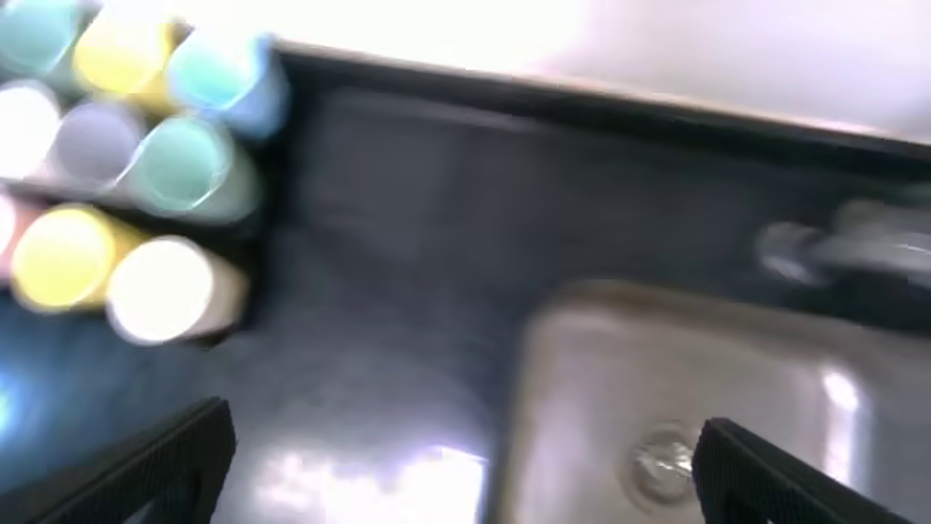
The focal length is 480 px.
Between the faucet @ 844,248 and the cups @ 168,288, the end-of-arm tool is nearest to the cups.
